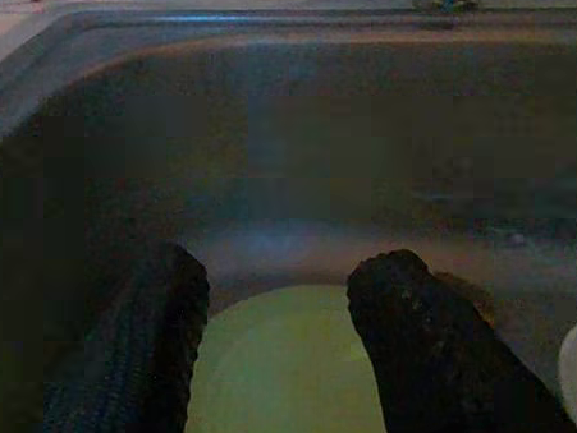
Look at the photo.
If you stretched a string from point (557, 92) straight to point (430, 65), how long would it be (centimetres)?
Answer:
About 8.3cm
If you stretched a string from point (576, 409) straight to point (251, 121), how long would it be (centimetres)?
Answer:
About 24.8cm
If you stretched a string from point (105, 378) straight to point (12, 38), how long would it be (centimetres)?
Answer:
About 32.0cm
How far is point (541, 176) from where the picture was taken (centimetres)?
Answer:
About 36.9cm
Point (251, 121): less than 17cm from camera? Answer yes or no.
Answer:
No
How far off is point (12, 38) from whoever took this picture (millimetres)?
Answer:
About 310mm
